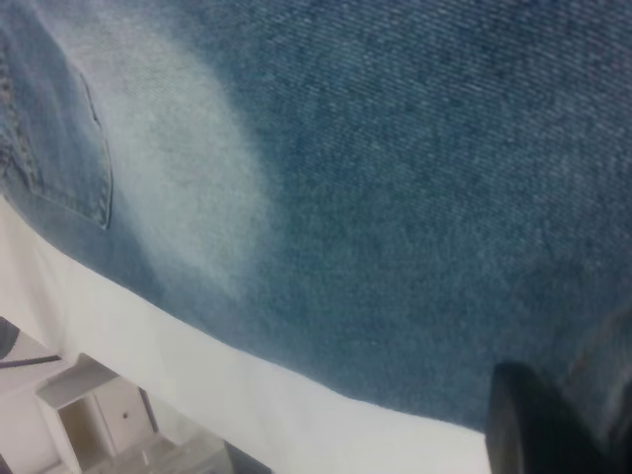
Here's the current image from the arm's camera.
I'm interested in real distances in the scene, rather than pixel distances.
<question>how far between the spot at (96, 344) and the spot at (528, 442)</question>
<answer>39.0cm</answer>
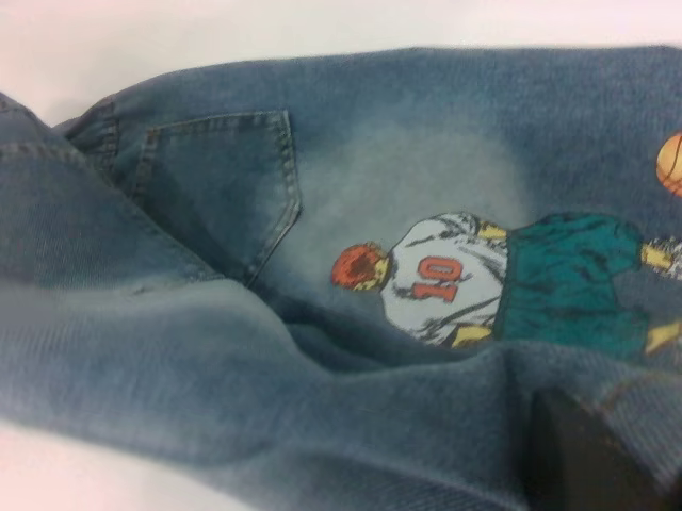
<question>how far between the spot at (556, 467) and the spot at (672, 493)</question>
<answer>1.7cm</answer>
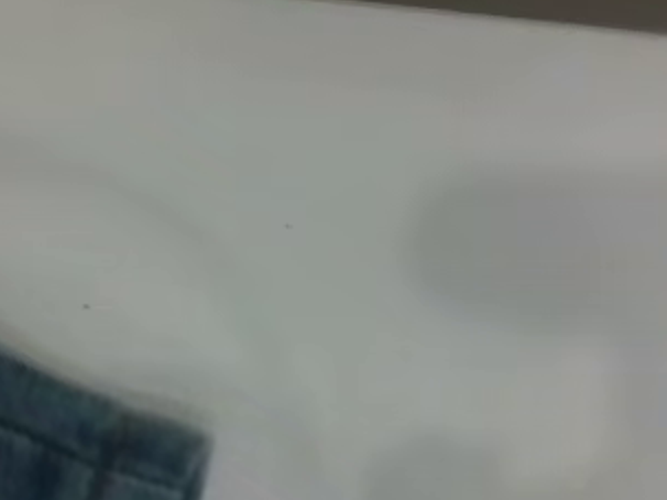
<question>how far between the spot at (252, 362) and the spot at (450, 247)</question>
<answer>5.3cm</answer>
